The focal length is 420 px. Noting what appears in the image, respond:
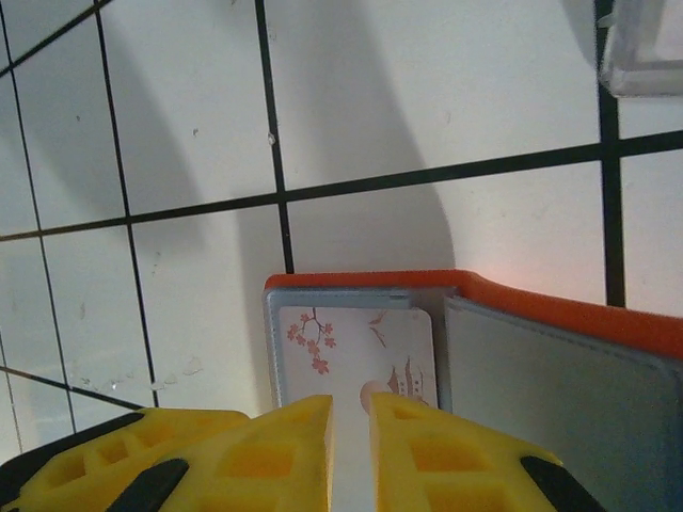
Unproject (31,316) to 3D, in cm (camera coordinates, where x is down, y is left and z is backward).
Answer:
(3.8, 21.3, -28.7)

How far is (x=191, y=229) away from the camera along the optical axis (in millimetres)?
181

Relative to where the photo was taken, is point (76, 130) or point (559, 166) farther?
point (76, 130)

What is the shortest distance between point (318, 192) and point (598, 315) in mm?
88

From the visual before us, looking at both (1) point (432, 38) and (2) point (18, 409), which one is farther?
(2) point (18, 409)

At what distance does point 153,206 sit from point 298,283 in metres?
0.089

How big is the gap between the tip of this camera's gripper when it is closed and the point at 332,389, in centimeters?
5.5

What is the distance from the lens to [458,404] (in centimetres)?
11.9

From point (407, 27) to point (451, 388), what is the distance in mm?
103

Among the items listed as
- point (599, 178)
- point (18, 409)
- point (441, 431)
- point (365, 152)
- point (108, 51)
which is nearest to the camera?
point (441, 431)

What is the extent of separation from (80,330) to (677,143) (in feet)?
0.940

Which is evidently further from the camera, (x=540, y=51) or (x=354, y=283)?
(x=354, y=283)

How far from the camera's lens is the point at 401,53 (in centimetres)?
12.0

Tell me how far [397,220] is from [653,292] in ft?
0.217

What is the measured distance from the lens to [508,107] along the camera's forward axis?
4.19 inches

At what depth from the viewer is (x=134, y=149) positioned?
0.195m

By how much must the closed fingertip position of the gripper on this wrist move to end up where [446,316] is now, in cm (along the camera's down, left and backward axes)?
(-1.9, -2.8, -2.6)

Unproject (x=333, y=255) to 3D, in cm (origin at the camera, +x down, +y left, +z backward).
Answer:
(-0.2, 0.3, -14.2)

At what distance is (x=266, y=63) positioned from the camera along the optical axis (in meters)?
0.146

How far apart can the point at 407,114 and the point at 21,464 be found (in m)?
0.150

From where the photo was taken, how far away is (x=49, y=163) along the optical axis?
0.242 metres

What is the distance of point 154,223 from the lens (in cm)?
19.5

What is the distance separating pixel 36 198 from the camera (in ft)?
0.842

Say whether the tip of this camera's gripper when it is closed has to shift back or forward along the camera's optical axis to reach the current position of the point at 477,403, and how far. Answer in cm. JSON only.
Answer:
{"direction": "forward", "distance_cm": 2.0}

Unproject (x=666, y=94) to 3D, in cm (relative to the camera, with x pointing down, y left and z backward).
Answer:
(-3.5, -6.9, -8.9)

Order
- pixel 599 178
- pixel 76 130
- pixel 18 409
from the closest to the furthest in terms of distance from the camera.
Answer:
pixel 599 178
pixel 76 130
pixel 18 409

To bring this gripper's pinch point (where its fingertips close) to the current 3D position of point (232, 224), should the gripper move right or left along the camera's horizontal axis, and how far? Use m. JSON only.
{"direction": "left", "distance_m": 0.045}
